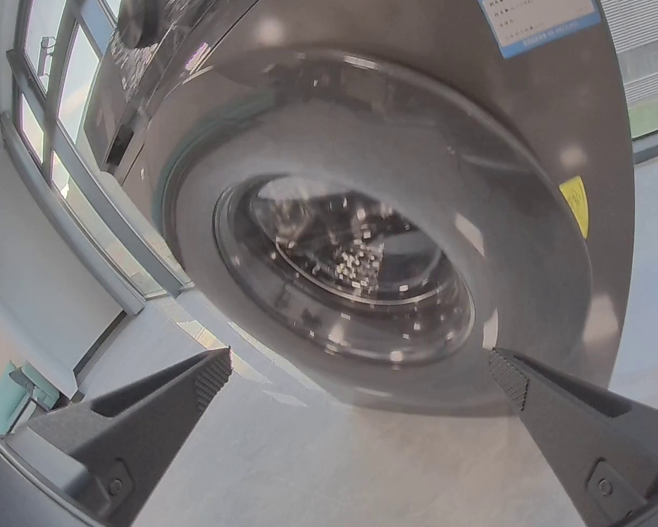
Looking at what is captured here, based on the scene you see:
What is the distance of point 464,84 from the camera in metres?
0.132

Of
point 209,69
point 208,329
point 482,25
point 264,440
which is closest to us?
point 482,25

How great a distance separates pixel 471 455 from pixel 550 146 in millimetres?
580

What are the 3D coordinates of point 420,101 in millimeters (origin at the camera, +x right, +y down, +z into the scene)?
(59, -104, 153)

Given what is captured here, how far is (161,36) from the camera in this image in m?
0.167

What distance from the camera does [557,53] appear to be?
0.094m

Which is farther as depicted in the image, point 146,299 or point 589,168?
point 146,299

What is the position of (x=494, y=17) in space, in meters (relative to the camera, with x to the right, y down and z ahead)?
(0.090, -0.131, 0.096)

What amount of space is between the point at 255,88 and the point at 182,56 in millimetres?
78

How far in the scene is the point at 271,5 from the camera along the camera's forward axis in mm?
133

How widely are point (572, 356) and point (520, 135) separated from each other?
30.6cm

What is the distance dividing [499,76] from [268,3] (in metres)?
0.159

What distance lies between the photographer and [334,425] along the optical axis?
0.705m

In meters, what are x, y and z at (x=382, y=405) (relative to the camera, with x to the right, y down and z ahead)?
(0.119, 0.338, 0.623)

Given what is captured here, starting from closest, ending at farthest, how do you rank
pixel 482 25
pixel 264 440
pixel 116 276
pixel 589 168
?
pixel 482 25 < pixel 589 168 < pixel 264 440 < pixel 116 276

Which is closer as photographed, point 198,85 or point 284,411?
point 198,85

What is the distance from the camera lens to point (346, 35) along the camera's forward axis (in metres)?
0.135

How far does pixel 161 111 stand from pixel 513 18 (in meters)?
0.313

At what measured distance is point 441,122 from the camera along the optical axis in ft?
0.513

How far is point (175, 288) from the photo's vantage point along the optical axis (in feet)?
7.909

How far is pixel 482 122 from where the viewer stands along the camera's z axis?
145mm

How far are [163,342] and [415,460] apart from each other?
1.951m
